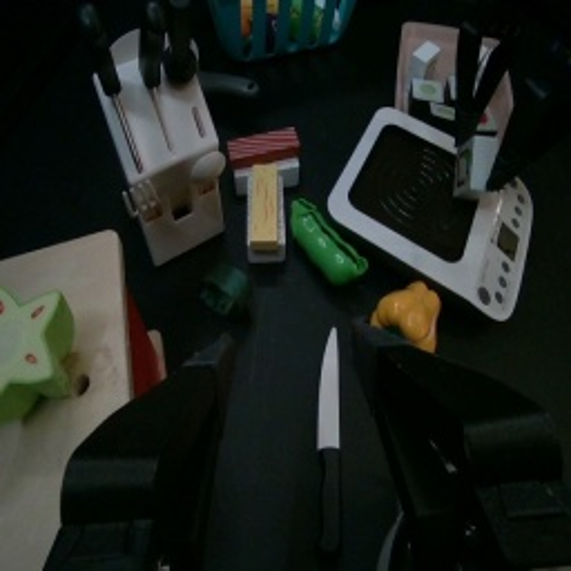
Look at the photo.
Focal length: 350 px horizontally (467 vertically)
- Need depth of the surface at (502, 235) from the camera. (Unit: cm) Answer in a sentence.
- That's 31.2 cm.
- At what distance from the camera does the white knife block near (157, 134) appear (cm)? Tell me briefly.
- About 24.9 cm from the camera.
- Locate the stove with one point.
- (436, 190)
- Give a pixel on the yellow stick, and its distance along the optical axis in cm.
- (264, 213), 32.0 cm
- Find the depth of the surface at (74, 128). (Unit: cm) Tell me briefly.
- 39.6 cm from the camera.
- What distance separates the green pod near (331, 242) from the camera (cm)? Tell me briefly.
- 30.9 cm or so.
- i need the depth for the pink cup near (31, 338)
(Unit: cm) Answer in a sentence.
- The camera can't see the pink cup from here.
